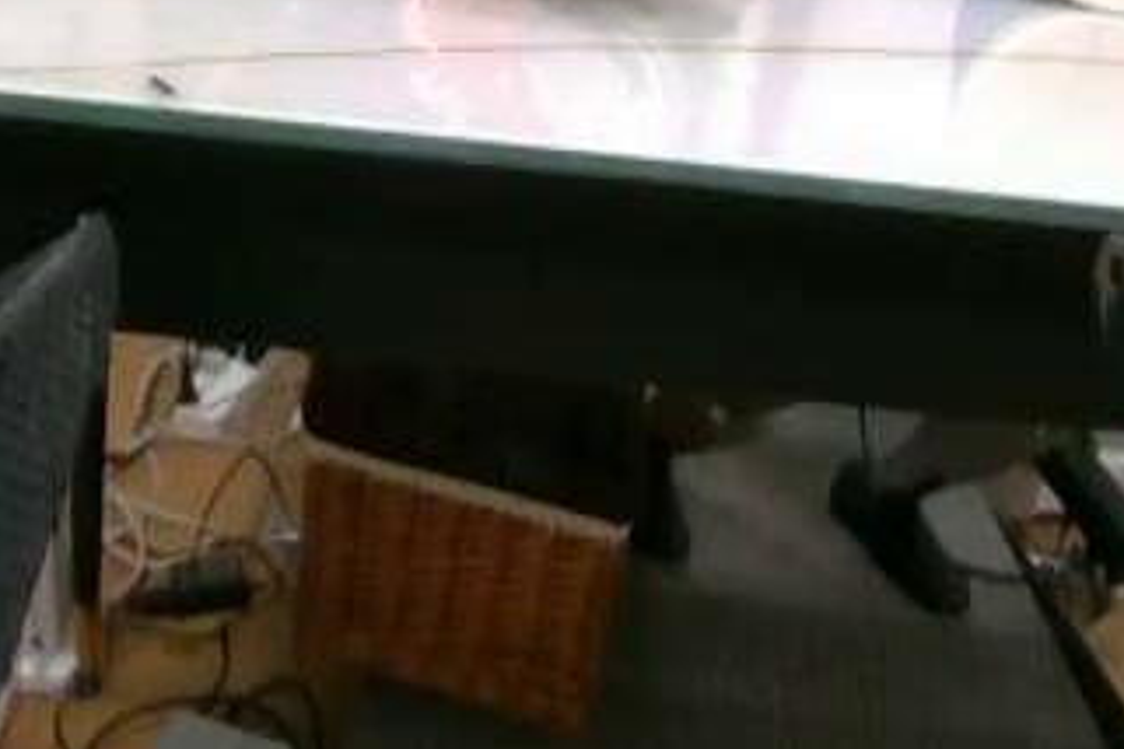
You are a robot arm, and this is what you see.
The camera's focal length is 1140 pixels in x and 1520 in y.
Actual length of the wicker basket at (474, 593), please. Use m. Round it. Answer: 0.29
